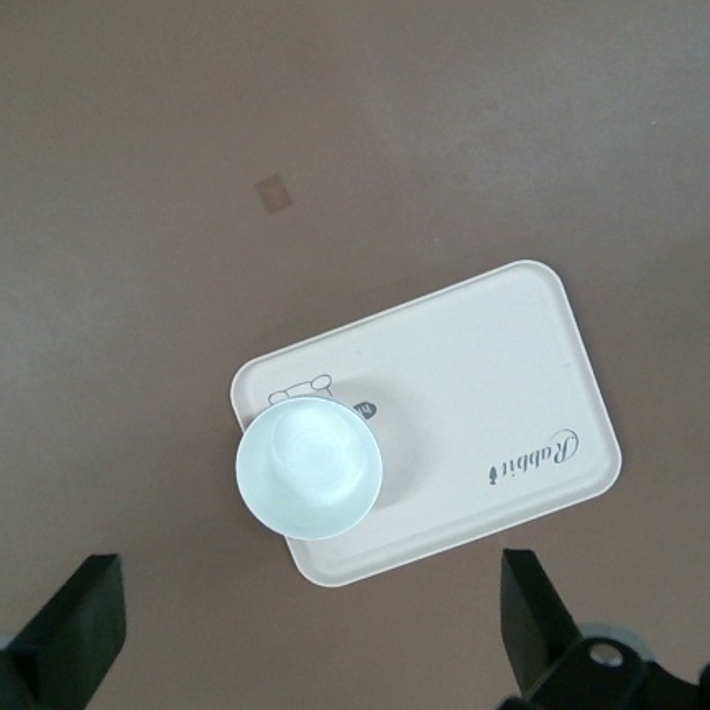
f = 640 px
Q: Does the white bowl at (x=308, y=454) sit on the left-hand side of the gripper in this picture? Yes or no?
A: Yes
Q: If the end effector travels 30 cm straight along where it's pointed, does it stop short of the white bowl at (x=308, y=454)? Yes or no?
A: Yes
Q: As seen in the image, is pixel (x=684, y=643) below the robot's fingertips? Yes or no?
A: Yes
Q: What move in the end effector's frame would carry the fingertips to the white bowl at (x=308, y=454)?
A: Left: 3.1 cm / down: 8.6 cm / forward: 38.3 cm
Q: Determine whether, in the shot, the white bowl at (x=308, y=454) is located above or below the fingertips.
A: Above
